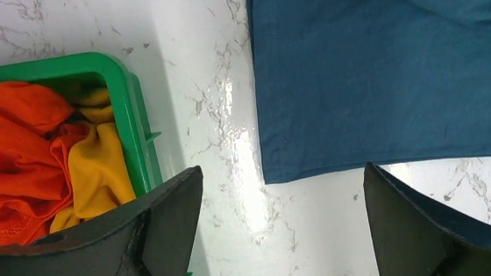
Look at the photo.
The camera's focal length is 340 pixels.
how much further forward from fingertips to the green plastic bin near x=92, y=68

Roughly 7.7 cm ahead of the tips.

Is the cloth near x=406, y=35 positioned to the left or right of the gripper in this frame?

My answer: right.

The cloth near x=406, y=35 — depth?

About 26.4 cm from the camera.

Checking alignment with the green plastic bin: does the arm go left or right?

I'm going with left.

